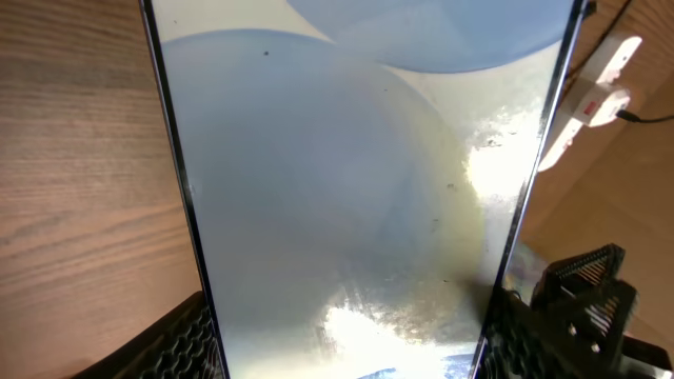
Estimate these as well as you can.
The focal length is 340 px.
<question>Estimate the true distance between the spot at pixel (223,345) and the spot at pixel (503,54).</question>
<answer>Straight line: 97 millimetres.</answer>
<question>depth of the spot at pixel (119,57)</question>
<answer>Its depth is about 164 millimetres.</answer>
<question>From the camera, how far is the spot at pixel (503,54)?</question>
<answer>The camera is 63 millimetres from the spot at pixel (503,54).</answer>
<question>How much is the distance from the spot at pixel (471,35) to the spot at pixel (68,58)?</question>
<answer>Around 176 millimetres.</answer>
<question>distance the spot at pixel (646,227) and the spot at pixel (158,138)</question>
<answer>Close to 940 millimetres.</answer>
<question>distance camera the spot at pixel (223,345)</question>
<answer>Depth: 93 millimetres.</answer>
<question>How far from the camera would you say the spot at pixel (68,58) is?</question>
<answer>I'd estimate 154 millimetres.</answer>
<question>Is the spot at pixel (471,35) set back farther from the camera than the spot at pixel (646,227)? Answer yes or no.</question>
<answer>no</answer>
